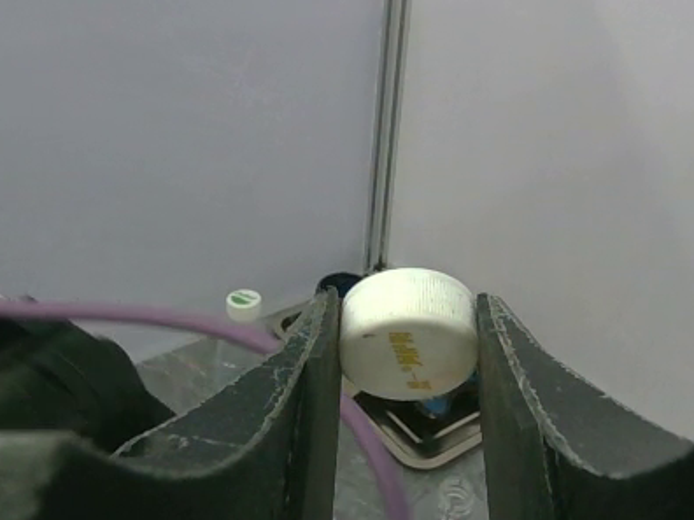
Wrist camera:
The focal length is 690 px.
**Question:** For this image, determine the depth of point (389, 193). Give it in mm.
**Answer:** It's roughly 1143 millimeters from the lens.

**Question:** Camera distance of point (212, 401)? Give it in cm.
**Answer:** Somewhere near 9.3 centimeters.

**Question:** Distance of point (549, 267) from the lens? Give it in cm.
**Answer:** 91.6 centimeters or so.

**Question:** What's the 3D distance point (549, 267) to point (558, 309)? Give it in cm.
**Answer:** About 6.0 centimeters.

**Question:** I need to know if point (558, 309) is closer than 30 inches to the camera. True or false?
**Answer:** False.

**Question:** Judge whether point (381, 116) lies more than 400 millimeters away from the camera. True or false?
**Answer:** True.

